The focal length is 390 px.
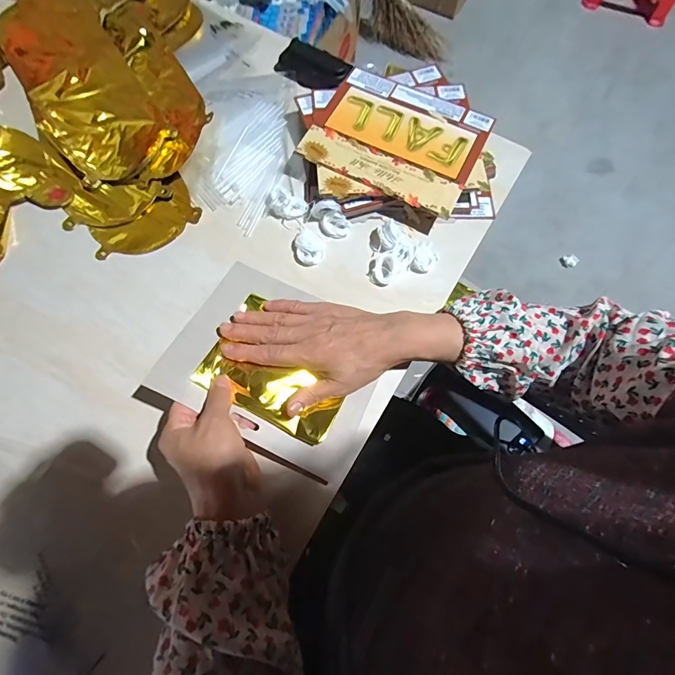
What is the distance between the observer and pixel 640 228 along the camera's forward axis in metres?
1.47

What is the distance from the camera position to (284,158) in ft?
1.56

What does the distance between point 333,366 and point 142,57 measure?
483mm

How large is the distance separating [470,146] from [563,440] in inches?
18.72

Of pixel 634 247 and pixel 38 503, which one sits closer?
pixel 38 503

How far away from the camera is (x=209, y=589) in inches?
9.60

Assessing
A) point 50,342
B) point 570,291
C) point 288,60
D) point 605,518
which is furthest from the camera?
point 570,291

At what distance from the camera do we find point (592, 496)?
0.819ft

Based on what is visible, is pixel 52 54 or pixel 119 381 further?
pixel 52 54

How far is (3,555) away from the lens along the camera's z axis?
0.33 meters

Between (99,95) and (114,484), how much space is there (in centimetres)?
47.0

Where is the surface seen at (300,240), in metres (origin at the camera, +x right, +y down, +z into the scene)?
(-0.041, -0.108, 0.429)

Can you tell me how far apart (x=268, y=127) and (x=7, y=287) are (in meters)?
0.34

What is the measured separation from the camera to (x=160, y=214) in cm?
44.2

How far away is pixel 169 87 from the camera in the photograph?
0.48 meters

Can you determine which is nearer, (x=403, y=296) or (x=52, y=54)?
(x=403, y=296)

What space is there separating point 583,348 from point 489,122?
292mm

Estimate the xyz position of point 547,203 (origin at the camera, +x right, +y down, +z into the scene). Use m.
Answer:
(0.764, -0.488, 1.410)

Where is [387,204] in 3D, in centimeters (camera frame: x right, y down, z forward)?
(5.8, -15.3, 44.8)

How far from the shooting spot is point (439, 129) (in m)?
0.46

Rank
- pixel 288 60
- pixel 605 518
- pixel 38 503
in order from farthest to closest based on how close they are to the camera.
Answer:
pixel 288 60 → pixel 38 503 → pixel 605 518

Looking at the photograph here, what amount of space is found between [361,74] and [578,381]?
434 millimetres

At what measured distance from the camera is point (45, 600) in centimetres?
31.9
